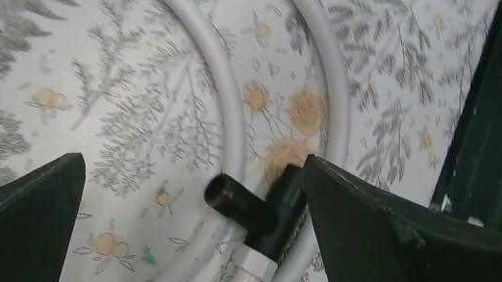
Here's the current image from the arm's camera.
Question: wondering how long the black fitting located at (227,195) is
Measure in inches. Roughly is fine. Format: JSON
Answer: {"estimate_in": 2}

Question: Give me the depth of the black fitting located at (227,195). Measure in inches. Roughly is fine. Format: JSON
Answer: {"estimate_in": 8}

